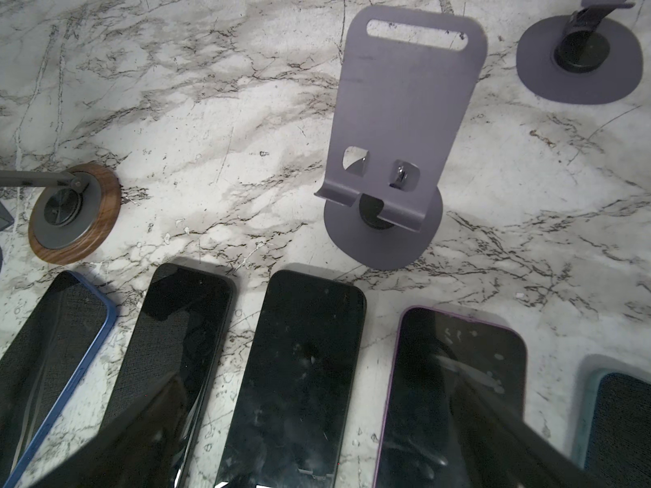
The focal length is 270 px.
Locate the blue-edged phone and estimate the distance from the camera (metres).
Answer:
(45, 350), 0.219 metres

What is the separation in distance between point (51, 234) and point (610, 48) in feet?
1.616

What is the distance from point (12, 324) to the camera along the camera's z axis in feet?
0.778

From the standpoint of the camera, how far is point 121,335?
0.712 feet

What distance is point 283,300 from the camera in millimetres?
196

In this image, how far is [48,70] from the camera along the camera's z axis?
33.0cm

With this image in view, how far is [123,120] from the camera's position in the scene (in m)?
0.283

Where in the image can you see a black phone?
(300,372)

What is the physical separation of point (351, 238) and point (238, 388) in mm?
127

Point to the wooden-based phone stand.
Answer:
(73,215)

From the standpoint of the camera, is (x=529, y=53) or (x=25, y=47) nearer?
(x=529, y=53)

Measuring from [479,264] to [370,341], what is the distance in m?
0.089

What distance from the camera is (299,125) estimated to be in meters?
0.244

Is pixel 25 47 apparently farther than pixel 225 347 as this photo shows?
Yes

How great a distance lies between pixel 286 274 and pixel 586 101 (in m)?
0.255

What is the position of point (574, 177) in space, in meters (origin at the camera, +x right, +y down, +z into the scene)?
(0.173, -0.044, 0.193)

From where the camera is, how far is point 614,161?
0.191 metres

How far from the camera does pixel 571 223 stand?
18.5cm

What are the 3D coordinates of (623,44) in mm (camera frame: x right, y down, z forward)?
(232, -145, 214)

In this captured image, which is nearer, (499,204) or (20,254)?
(499,204)
